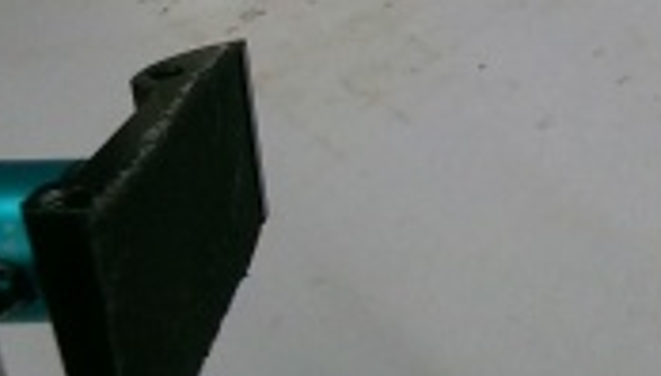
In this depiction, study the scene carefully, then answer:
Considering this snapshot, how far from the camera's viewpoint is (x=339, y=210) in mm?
225

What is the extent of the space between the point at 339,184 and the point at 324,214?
1.1 cm

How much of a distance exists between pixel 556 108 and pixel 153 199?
17.8 cm

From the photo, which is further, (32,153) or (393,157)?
(32,153)

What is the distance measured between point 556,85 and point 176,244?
0.595 feet

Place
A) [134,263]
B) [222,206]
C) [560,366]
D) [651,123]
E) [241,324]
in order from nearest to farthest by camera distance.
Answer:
1. [134,263]
2. [222,206]
3. [560,366]
4. [241,324]
5. [651,123]

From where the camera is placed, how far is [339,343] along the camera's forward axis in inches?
7.79

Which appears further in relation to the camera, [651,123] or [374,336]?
[651,123]

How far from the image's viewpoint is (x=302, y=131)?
0.247m

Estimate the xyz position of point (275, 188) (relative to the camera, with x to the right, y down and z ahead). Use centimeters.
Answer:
(-1.4, 0.0, 23.4)

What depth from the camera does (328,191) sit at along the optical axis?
230 mm

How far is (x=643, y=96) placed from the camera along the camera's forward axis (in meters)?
0.238

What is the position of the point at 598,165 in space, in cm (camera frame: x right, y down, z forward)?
(7.5, -0.6, 22.3)

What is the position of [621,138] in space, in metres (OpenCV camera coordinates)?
(0.084, -0.014, 0.228)

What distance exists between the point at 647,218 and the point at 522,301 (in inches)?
1.69

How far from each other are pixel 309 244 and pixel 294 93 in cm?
6.0

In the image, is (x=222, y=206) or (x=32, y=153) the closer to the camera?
(x=222, y=206)

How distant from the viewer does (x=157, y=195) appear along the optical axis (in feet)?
0.284

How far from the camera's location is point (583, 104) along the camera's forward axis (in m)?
0.239

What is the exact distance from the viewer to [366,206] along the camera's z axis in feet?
0.737

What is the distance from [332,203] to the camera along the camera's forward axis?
0.227 m

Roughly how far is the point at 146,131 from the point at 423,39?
192 mm

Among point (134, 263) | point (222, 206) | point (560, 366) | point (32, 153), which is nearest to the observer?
point (134, 263)
